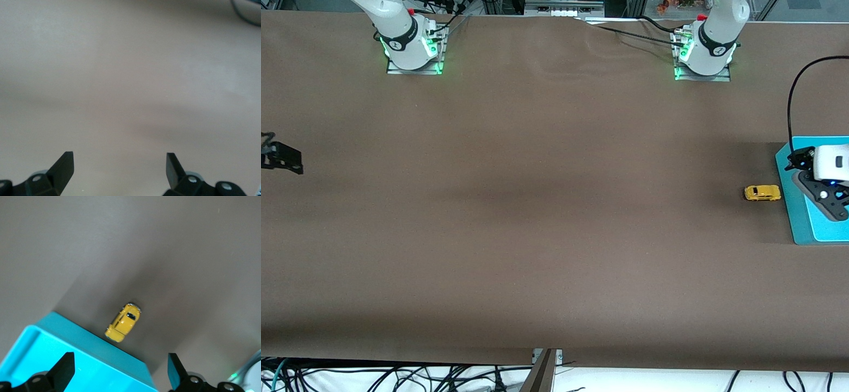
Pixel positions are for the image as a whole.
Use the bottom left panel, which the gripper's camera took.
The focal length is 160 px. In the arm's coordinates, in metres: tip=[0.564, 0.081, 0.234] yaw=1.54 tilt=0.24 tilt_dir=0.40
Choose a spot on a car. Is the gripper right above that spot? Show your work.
Car: pixel (123, 322)
Where the gripper would land: (117, 292)
Gap right in the picture ≈ 0.011 m
Gap up in the picture ≈ -0.066 m
Picture right, in the arm's axes = (cos(yaw), sin(yaw)) = (cos(1.54), sin(1.54)) = (0.031, 1.000)
Picture up, in the arm's axes = (-sin(yaw), cos(yaw)) = (-1.000, 0.031)
Move = gap right · picture right + gap up · picture up = 0.011 · (0.031, 1.000) + (-0.066) · (-1.000, 0.031) = (0.066, 0.009) m
Target = tip + move = (0.564, 0.081) + (0.066, 0.009) = (0.630, 0.090) m
Distance to move = √(0.066² + 0.009²) = 0.067 m
Lined up (within 0.02 m)? 0.067 ≥ 0.02, so no
